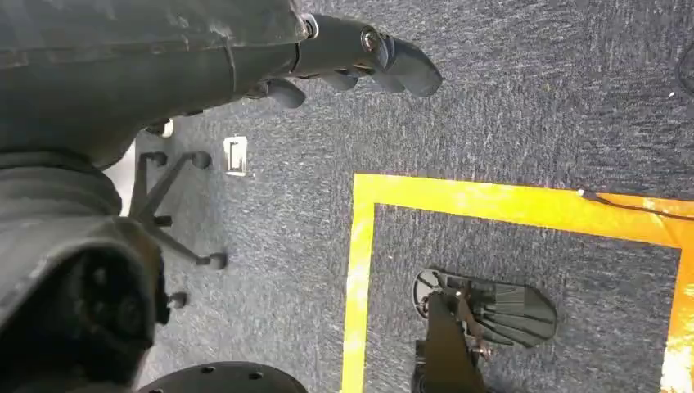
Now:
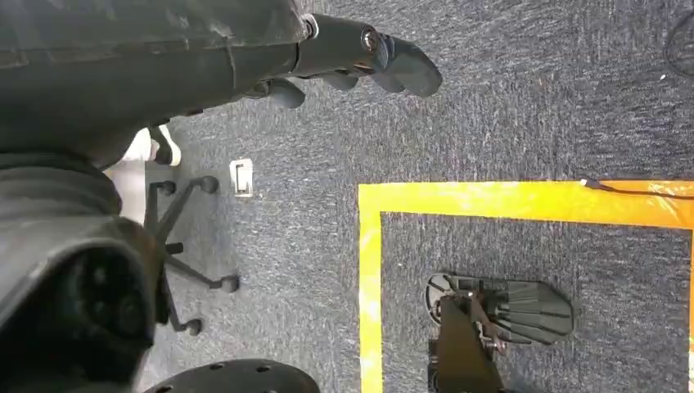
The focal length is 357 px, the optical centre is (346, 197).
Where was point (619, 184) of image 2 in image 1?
[616, 198]
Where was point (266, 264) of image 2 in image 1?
[255, 245]
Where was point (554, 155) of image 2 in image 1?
[554, 163]
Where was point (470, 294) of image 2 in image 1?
[458, 293]
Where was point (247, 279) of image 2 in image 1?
[235, 258]
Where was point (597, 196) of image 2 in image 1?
[592, 207]
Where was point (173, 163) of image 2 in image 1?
[165, 134]
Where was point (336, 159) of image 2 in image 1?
[334, 145]
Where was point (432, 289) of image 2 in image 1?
[420, 284]
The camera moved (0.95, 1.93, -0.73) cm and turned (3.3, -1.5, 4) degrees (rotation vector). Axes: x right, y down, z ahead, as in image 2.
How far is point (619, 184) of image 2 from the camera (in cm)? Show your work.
In image 1: (616, 198)
Lens distortion: small
With the camera's turn undone = (616, 198) rotated by (-3.3, 1.5, -4) degrees = (631, 199)
Disparity in y = 199 − 184 = 15 px
Pixels from centre = 199 − 197 = 2 px
Depth = (focal length × move down − pixels from centre × move ahead) / disparity = (357 × 1.93 − 2 × (-0.73)) / 15 = (689.01 − (-1.46)) / 15 = 690.47 / 15 = 46.0 cm
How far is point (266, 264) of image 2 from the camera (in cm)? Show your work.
In image 1: (255, 245)
Lens distortion: small
With the camera's turn undone = (255, 245) rotated by (-3.3, 1.5, -4) degrees = (268, 272)
Disparity in y = 272 − 264 = 8 px, too small to triangulate
Depth ≈ 104.3 cm
